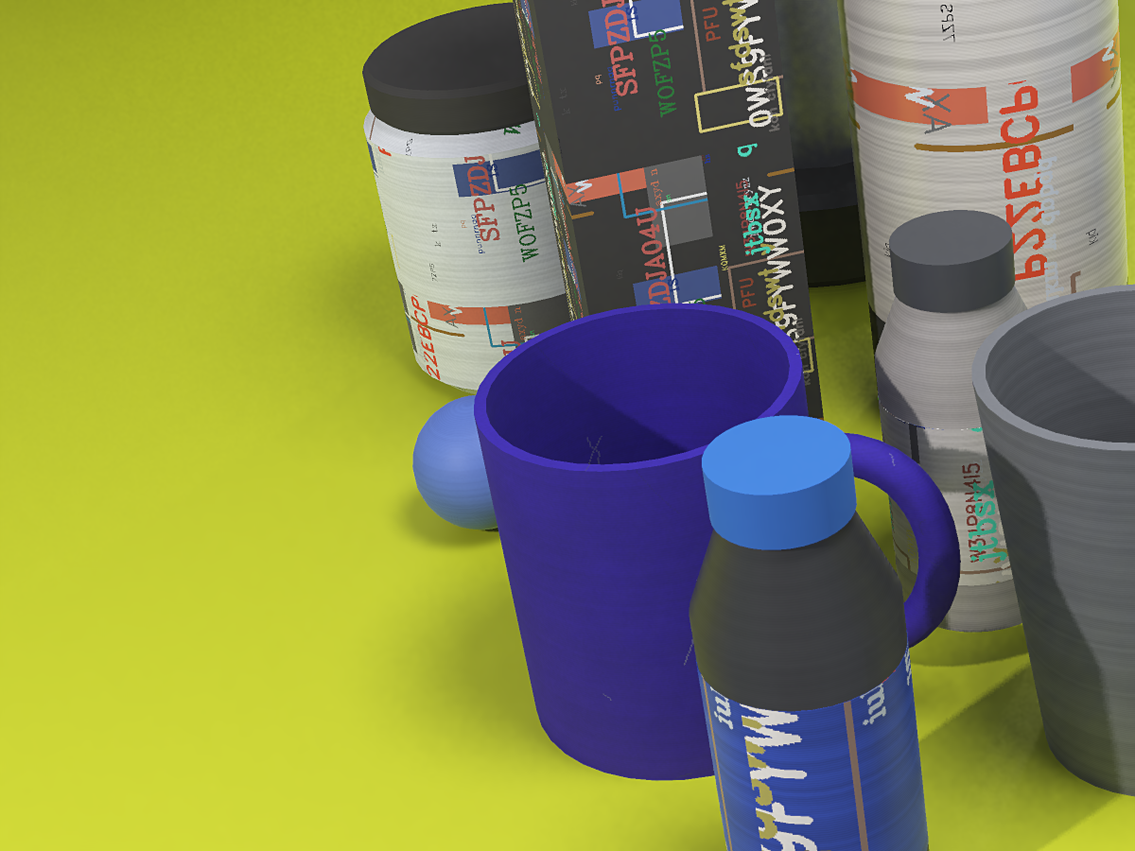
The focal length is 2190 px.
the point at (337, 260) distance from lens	83.6 centimetres
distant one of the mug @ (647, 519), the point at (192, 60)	The point at (192, 60)
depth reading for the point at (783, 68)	73.7 centimetres
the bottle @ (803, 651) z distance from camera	43.9 centimetres
